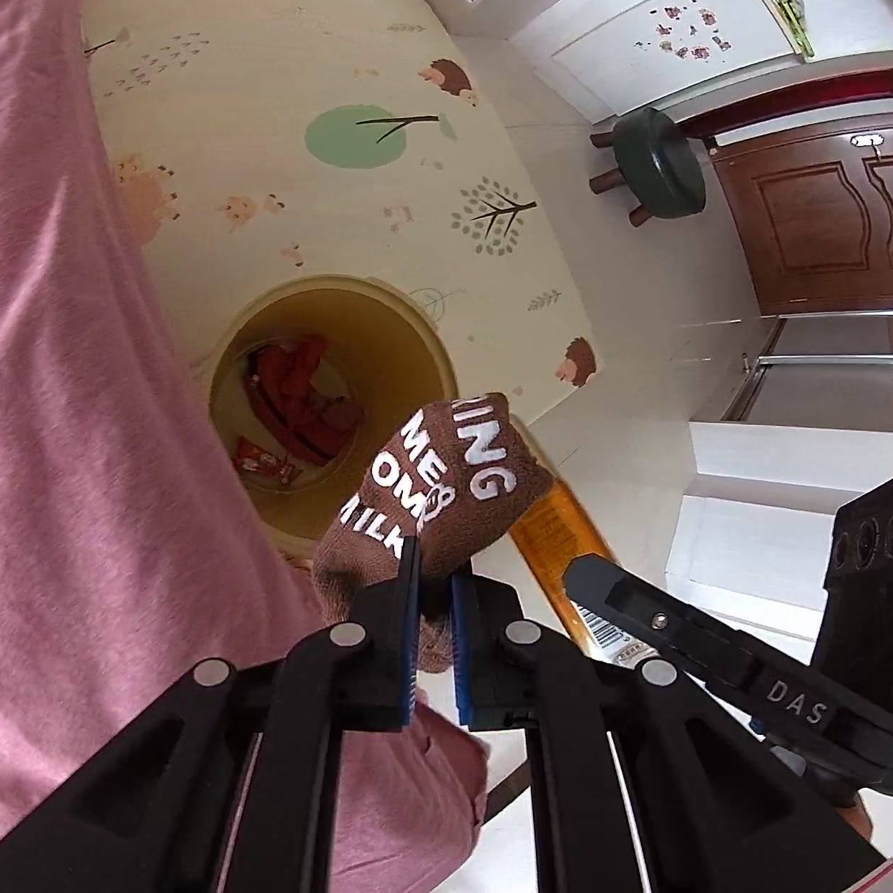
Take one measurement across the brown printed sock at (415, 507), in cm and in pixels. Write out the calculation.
Actual span: about 3.8 cm
Edge pixels: (377, 454), (458, 567)
Span in the image = sqrt((458 - 377)^2 + (567 - 454)^2) = 139 px
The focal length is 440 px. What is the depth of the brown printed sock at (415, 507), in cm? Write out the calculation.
Depth = focal length * actual span / span in the image = 440 * 3.8 / 139 = 12.0 cm
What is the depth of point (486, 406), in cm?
11.8
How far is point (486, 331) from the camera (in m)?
0.847
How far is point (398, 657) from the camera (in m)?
0.077
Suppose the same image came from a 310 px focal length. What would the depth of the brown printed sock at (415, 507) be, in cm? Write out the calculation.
Depth = focal length * actual span / span in the image = 310 * 3.8 / 139 = 8.5 cm
